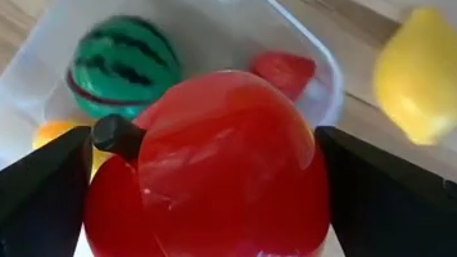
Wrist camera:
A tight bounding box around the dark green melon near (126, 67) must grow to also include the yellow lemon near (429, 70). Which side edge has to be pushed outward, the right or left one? Right.
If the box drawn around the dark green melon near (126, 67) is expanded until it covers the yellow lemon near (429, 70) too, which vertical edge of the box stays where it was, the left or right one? Left.
